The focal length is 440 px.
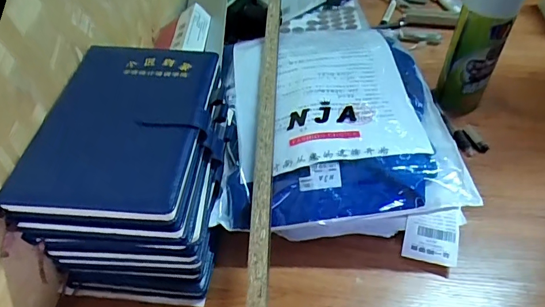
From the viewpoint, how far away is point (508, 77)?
2.166 ft

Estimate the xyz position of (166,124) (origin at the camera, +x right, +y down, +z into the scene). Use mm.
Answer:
(-94, -26, 395)

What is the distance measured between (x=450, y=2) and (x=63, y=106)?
68.5 centimetres

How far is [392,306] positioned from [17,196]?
35.7 cm

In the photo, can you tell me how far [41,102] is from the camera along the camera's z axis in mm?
410

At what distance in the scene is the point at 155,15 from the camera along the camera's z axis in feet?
2.181

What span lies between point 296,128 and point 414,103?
140 millimetres

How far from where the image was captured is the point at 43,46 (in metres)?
0.410

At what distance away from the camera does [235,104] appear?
0.545m

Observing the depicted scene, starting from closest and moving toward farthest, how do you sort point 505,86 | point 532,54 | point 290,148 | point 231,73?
point 290,148, point 231,73, point 505,86, point 532,54

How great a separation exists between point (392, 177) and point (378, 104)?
0.353 ft

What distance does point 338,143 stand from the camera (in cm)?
47.0

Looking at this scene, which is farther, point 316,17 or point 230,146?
point 316,17

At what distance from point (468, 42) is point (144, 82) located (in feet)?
1.415

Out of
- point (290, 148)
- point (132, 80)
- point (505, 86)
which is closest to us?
point (132, 80)

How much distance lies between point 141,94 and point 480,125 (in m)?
0.452

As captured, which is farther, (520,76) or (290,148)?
(520,76)

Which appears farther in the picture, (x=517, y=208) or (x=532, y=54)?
(x=532, y=54)

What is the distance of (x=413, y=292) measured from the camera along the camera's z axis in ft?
1.497

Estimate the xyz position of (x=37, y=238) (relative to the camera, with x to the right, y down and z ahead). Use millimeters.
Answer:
(-199, 72, 378)

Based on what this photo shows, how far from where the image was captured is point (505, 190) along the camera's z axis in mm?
544

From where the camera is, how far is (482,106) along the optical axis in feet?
2.018

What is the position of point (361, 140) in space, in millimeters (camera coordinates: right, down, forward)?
(94, -13, 471)
